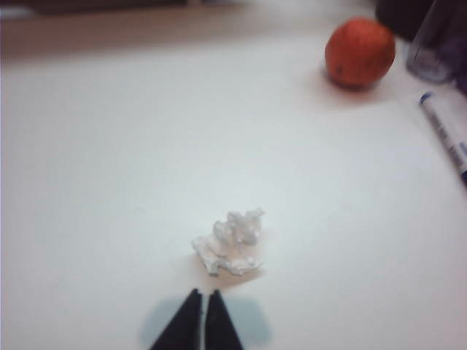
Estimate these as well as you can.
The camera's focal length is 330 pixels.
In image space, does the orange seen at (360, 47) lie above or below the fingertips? Above.
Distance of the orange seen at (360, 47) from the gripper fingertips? 34.8 centimeters.
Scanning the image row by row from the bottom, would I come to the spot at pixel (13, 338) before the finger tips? Yes.
